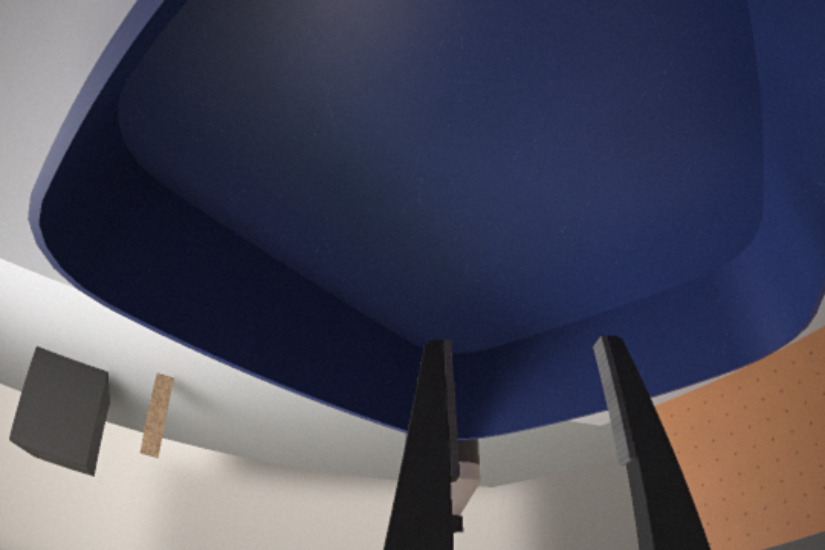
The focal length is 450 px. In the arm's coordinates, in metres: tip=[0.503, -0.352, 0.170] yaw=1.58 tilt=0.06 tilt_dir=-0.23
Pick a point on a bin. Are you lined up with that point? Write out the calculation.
Bin: at (466, 190)
Where the gripper would land: (497, 172)
Error right in the picture: about -0.011 m
Error up in the picture: about -0.011 m
Picture right, in the arm's axes = (cos(yaw), sin(yaw)) = (cos(1.58), sin(1.58)) = (-0.009, 1.000)
Picture up, in the arm's axes = (-sin(yaw), cos(yaw)) = (-1.000, -0.009)
Move = error right * picture right + error up * picture up = -0.011 * (-0.009, 1.000) + (-0.011) * (-1.000, -0.009) = (0.011, -0.011) m
Goal = tip + move = (0.503, -0.352) + (0.011, -0.011) = (0.514, -0.363) m
Distance to move = sqrt(0.011^2 + (-0.011)^2) = 0.016 m
Lined up (within 0.02 m)? 0.016 < 0.02, so yes
